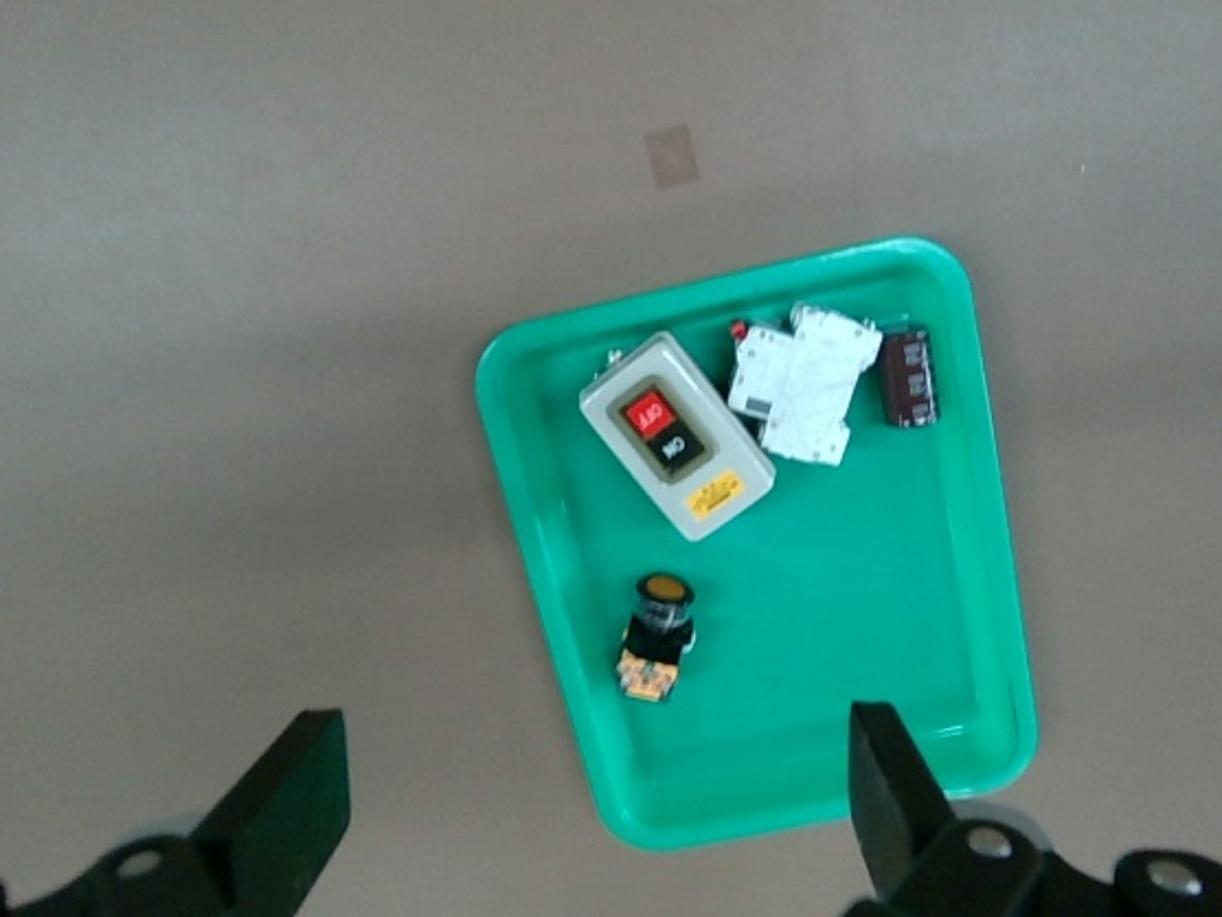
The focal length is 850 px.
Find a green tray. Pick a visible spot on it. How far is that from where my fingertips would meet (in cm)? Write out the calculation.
Where the fingertips would meet: at (602, 721), depth ≈ 16.4 cm
Green tray: at (861, 586), depth ≈ 49.9 cm
Ahead = object depth - fingertip depth = 49.9 - 16.4 = 33.5 cm
Right of the fingertips ≈ 13.1 cm
Down from the fingertips ≈ 4.8 cm
Total distance = √(ahead² + right² + down²) = √(33.5² + 13.1² + 4.8²) = 36.3 cm
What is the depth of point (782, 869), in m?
0.549
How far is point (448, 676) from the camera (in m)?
0.522
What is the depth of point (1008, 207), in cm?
44.7
